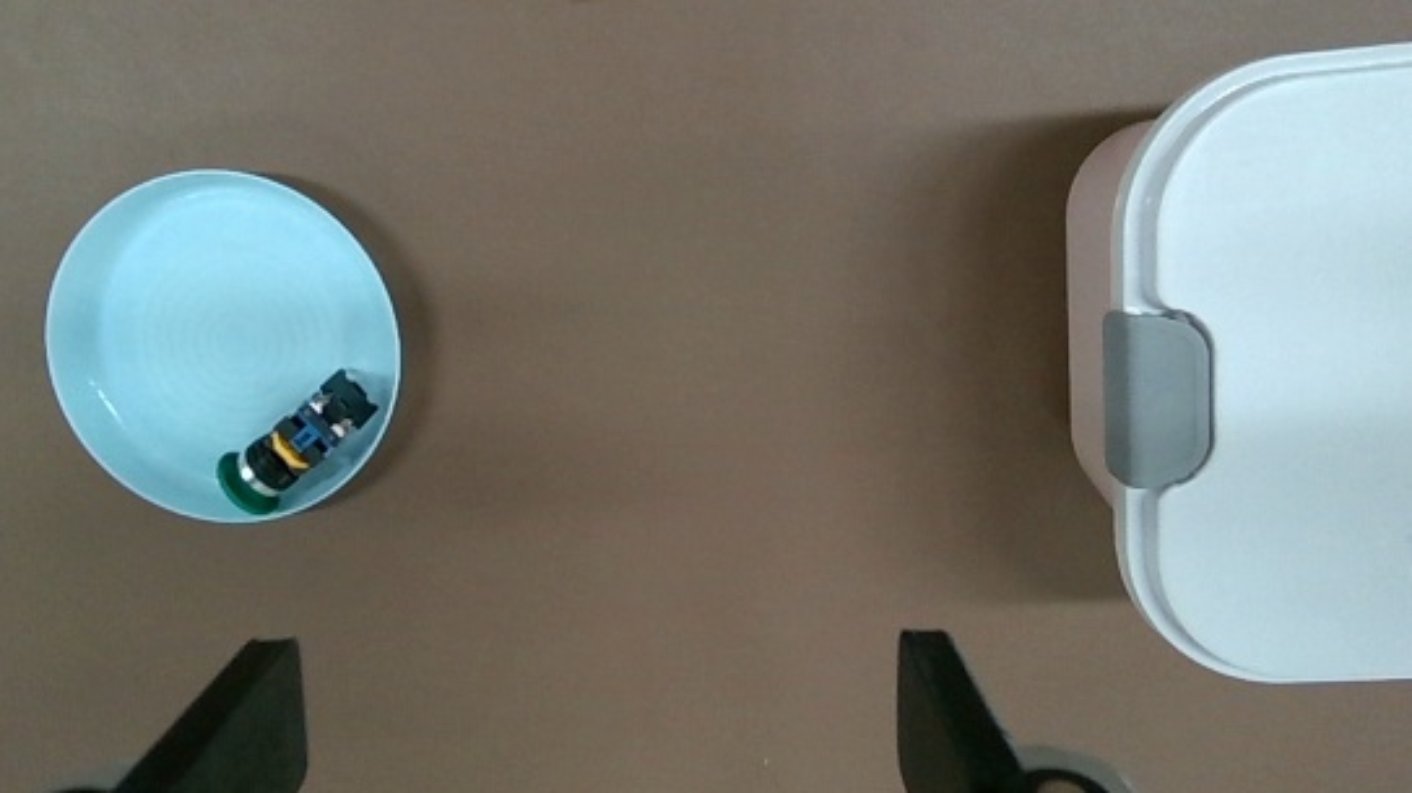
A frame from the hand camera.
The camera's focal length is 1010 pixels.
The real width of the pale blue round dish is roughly 7.3 inches.
